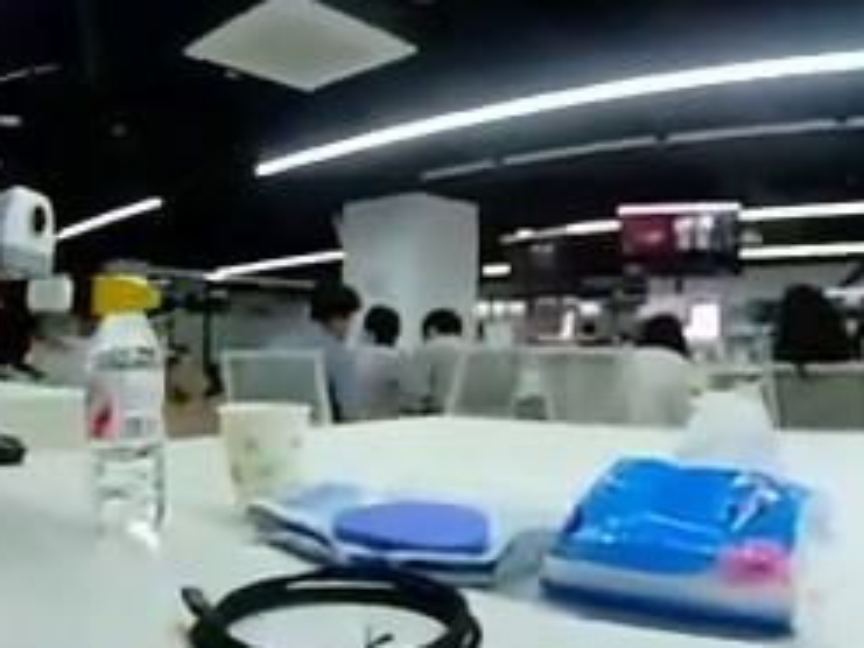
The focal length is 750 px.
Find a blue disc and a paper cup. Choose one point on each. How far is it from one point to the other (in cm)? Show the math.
Blue disc: at (400, 527), depth ≈ 46.4 cm
Paper cup: at (260, 432), depth ≈ 55.1 cm
Gap across the image ≈ 13.8 cm
Depth gap = 55.1 − 46.4 = 8.7 cm
Distance = √(gap across the image² + depth gap²) = √(13.8² + 8.7²) = 16.3 cm
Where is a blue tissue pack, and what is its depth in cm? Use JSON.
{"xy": [673, 544], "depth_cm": 35.8}
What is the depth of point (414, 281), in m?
5.050
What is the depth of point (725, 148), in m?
5.055
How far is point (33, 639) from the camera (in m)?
0.259
